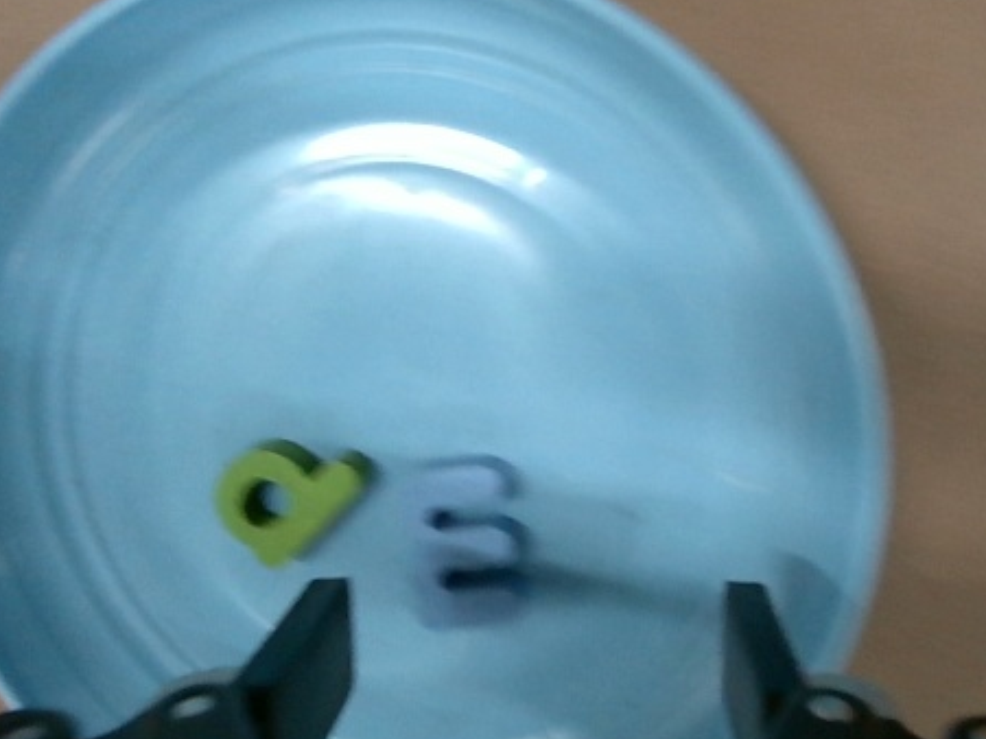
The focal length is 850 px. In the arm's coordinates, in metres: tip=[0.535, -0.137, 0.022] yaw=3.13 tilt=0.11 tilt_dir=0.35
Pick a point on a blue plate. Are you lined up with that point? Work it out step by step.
Blue plate: pixel (431, 186)
Where the gripper would land: (553, 591)
Error right in the image ≈ -0.023 m
Error up in the image ≈ 0.090 m
Image right, in the arm's axes = (cos(yaw), sin(yaw)) = (cos(3.13), sin(3.13)) = (-1.000, 0.012)
Image up, in the arm's axes = (-sin(yaw), cos(yaw)) = (-0.012, -1.000)
Move = error right × image right + error up × image up = -0.023 × (-1.000, 0.012) + 0.090 × (-0.012, -1.000) = (0.022, -0.090) m
Target = tip + move = (0.535, -0.137) + (0.022, -0.090) = (0.557, -0.227) m
Length of the move = √(0.022² + (-0.090)²) = 0.093 m
Lined up (within 0.02 m)? 0.093 ≥ 0.02, so no
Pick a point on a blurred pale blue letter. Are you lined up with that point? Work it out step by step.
Blurred pale blue letter: pixel (471, 547)
Where the gripper would land: (553, 591)
Error right in the image ≈ -0.016 m
Error up in the image ≈ 0.014 m
Image right, in the arm's axes = (cos(yaw), sin(yaw)) = (cos(3.13), sin(3.13)) = (-1.000, 0.012)
Image up, in the arm's axes = (-sin(yaw), cos(yaw)) = (-0.012, -1.000)
Move = error right × image right + error up × image up = -0.016 × (-1.000, 0.012) + 0.014 × (-0.012, -1.000) = (0.016, -0.014) m
Target = tip + move = (0.535, -0.137) + (0.016, -0.014) = (0.551, -0.151) m
Length of the move = √(0.016² + (-0.014)²) = 0.021 m
Lined up (within 0.02 m)? 0.021 ≥ 0.02, so no
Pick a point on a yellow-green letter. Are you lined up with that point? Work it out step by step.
Yellow-green letter: pixel (287, 499)
Where the gripper would land: (553, 591)
Error right in the image ≈ -0.059 m
Error up in the image ≈ 0.021 m
Image right, in the arm's axes = (cos(yaw), sin(yaw)) = (cos(3.13), sin(3.13)) = (-1.000, 0.012)
Image up, in the arm's axes = (-sin(yaw), cos(yaw)) = (-0.012, -1.000)
Move = error right × image right + error up × image up = -0.059 × (-1.000, 0.012) + 0.021 × (-0.012, -1.000) = (0.059, -0.022) m
Target = tip + move = (0.535, -0.137) + (0.059, -0.022) = (0.594, -0.159) m
Length of the move = √(0.059² + (-0.022)²) = 0.063 m
Lined up (within 0.02 m)? 0.063 ≥ 0.02, so no
